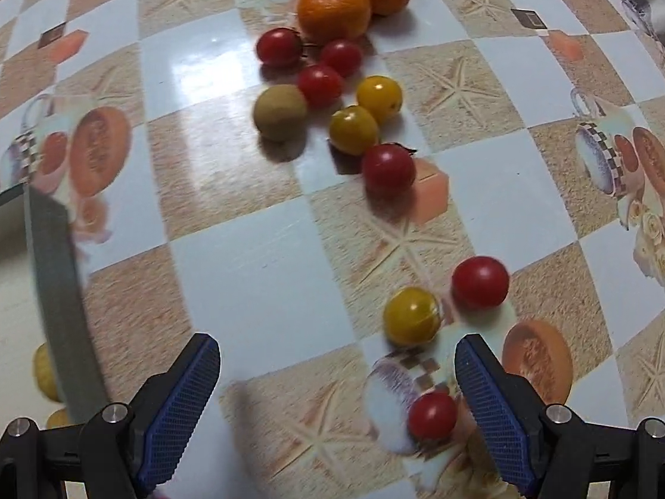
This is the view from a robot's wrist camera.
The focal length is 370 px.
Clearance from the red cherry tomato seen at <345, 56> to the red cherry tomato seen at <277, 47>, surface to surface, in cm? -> 1.0 cm
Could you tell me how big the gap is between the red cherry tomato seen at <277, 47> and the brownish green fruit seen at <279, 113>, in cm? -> 2.2 cm
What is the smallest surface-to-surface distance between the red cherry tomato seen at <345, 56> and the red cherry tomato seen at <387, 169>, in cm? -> 4.6 cm
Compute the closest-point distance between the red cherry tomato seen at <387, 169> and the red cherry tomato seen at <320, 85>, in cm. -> 3.1 cm
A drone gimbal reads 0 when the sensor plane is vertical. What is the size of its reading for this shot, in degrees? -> 78°
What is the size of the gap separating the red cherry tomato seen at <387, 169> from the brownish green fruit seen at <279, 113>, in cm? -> 2.9 cm
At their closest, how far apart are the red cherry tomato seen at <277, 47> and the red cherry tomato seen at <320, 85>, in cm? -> 1.3 cm
